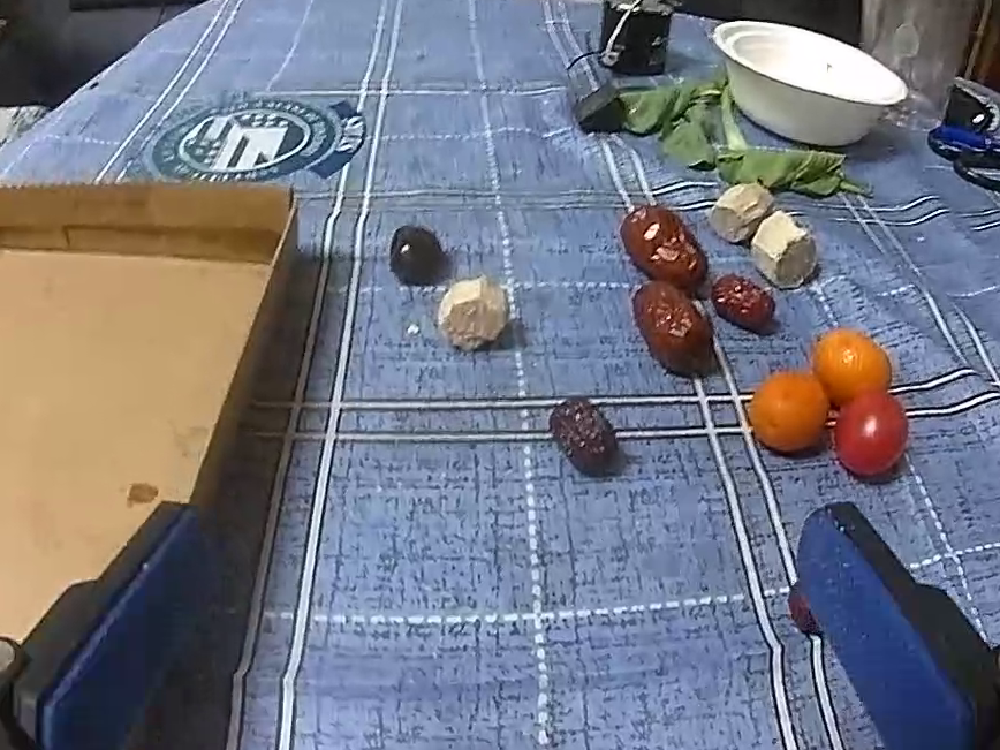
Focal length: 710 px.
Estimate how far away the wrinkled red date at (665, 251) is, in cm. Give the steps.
Real size ≈ 4.5 cm
Edges: (635, 210), (694, 289)
Apparent size = sqrt((694 - 635)^2 + (289 - 210)^2) = 99 px
Distance = focal length * real size / apparent size = 710 * 4.5 / 99 = 32.3 cm
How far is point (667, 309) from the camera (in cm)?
27.2
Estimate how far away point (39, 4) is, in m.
1.220
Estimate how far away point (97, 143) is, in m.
0.397
